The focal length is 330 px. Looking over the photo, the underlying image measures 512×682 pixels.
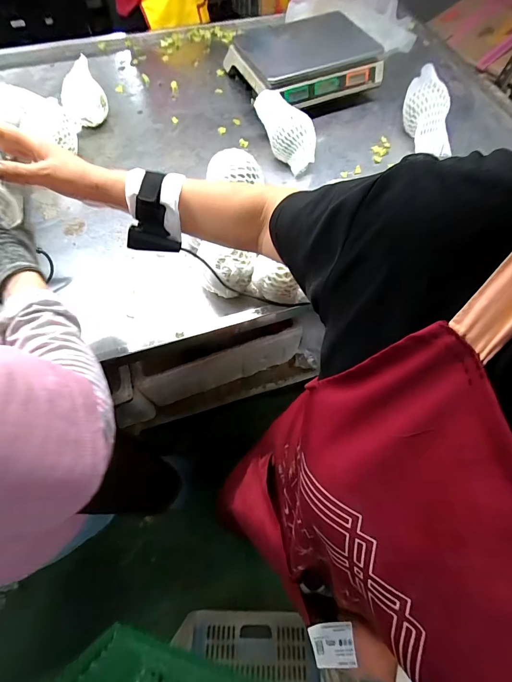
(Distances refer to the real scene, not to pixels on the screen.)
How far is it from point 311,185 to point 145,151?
1.348ft

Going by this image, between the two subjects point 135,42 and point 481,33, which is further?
point 481,33

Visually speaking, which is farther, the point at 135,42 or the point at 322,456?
the point at 135,42

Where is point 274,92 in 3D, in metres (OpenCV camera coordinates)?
(0.041, -0.567, 0.751)

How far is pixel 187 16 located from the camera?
1.06 metres

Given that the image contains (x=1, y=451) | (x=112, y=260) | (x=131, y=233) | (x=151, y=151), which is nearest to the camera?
(x=1, y=451)

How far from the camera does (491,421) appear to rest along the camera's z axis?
0.558 ft

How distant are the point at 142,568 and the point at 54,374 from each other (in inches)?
44.84

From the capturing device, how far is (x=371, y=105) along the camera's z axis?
896 millimetres

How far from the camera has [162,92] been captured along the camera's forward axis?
920mm

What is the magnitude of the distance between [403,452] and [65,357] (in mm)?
313

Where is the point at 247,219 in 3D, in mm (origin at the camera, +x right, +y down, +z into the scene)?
(-10, -143, 388)

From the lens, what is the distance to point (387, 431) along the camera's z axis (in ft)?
0.68

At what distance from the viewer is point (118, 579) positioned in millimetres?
1081

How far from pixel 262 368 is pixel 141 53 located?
3.365ft

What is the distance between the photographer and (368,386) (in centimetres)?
22.2

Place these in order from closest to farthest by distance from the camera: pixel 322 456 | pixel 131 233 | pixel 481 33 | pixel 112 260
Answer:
pixel 322 456
pixel 131 233
pixel 112 260
pixel 481 33

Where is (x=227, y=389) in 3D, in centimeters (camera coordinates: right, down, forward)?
(-9.8, 16.8, 113.3)

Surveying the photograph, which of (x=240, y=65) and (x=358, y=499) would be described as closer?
(x=358, y=499)

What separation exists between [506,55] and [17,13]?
6.514ft

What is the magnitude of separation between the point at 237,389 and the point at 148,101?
88.8cm

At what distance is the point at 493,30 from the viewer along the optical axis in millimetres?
1120

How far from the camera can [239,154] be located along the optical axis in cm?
65.0
